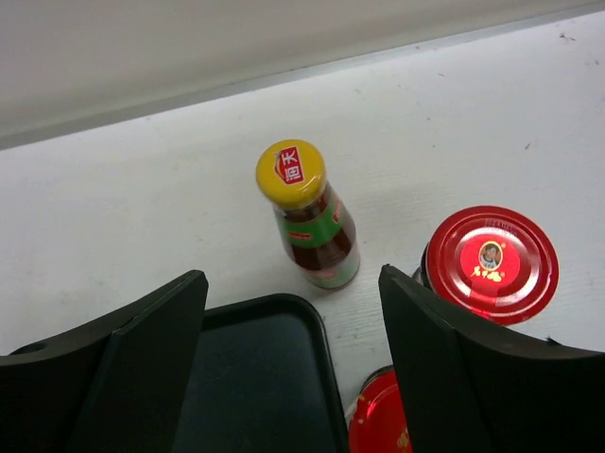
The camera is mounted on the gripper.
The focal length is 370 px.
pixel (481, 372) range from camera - 2.5 inches.
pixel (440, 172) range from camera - 14.2 inches.
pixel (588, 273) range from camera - 12.2 inches.
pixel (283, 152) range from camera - 6.9 inches.
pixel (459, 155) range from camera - 14.3 inches.
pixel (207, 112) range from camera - 17.0 inches.
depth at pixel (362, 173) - 14.7 inches.
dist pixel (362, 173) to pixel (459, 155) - 3.8 inches.
